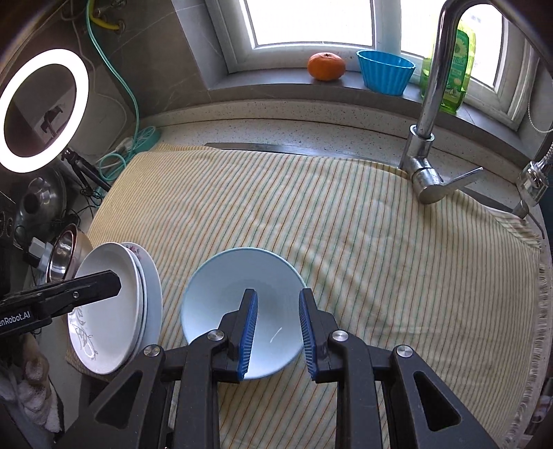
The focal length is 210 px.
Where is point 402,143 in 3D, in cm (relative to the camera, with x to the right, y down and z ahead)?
(24.6, -19.0, 33.6)

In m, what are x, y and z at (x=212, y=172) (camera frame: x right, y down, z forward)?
(-0.106, -0.110, 0.327)

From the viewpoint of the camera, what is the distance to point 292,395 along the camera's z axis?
169 millimetres

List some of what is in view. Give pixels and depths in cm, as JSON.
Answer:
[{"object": "striped cloth", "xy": [346, 225], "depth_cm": 23.9}, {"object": "pale blue bowl", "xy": [225, 287], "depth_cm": 19.4}]

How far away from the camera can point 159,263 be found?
26.4cm

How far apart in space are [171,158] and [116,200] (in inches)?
5.95

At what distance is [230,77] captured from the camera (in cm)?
42.2

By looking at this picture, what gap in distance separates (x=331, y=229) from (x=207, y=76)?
1.535 ft

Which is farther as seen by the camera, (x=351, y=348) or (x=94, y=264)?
(x=94, y=264)

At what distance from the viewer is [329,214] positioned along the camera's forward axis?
0.820 feet

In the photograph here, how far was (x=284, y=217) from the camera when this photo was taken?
25.8cm

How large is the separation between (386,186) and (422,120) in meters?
0.106

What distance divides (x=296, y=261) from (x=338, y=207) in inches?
3.41

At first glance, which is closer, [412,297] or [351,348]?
[351,348]

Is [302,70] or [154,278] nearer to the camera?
[154,278]

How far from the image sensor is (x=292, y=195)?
274mm

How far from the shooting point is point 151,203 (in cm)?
31.9

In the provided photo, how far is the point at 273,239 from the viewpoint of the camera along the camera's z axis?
246 millimetres
